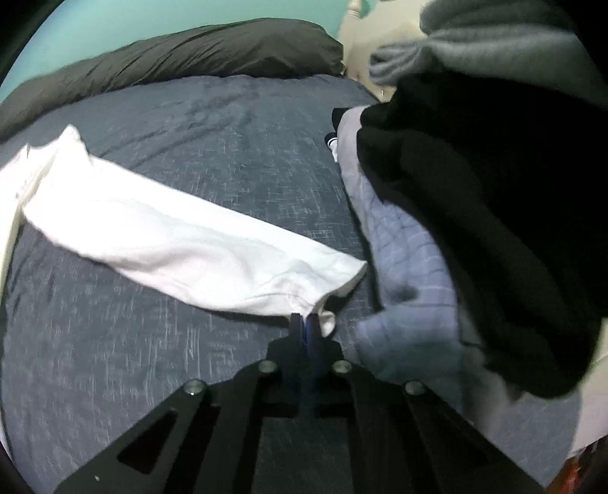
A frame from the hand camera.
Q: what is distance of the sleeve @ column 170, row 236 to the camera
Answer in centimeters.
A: 15.4cm.
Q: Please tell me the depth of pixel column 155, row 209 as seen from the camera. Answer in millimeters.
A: 177mm.
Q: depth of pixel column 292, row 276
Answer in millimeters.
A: 141mm.
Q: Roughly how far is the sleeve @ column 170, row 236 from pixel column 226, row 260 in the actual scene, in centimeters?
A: 5.2cm.
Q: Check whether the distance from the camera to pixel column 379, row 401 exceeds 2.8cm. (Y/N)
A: Y.
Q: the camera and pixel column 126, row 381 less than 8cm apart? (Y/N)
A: N.
